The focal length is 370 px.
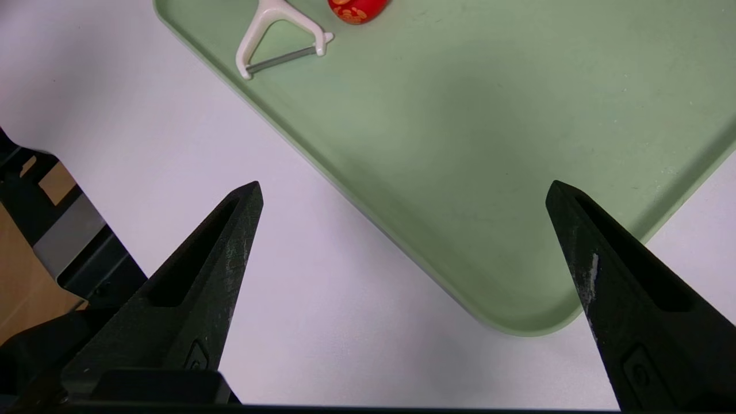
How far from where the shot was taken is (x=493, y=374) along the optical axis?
8.01 inches

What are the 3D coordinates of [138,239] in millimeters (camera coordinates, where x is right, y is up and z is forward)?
(-171, -22, 273)

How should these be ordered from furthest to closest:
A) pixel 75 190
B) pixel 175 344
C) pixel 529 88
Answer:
pixel 75 190
pixel 529 88
pixel 175 344

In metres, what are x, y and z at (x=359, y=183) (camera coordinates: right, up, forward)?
(-0.008, 0.016, 0.238)

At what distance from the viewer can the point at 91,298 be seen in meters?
0.41

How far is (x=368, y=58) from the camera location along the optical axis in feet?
0.82

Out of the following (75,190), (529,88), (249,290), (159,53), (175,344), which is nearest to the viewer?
(175,344)

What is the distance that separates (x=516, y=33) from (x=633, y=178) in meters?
0.11

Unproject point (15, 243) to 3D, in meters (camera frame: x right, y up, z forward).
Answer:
(-1.118, -0.107, 1.162)

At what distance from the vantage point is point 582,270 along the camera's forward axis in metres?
0.09

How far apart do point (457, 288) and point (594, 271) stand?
0.13 meters

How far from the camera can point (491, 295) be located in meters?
0.21

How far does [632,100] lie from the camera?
8.21 inches

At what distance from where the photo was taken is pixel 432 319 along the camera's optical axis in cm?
21.6

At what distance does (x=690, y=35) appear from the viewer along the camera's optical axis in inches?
8.15

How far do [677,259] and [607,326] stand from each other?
15.4 centimetres

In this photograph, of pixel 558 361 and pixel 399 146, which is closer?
pixel 558 361

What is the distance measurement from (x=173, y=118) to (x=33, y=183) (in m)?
0.30

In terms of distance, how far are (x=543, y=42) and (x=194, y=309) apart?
0.24 metres

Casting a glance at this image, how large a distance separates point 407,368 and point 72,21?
0.40 metres

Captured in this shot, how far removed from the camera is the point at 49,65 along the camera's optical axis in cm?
32.6

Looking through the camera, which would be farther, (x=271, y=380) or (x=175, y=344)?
(x=271, y=380)

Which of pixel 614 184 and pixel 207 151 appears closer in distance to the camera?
pixel 614 184
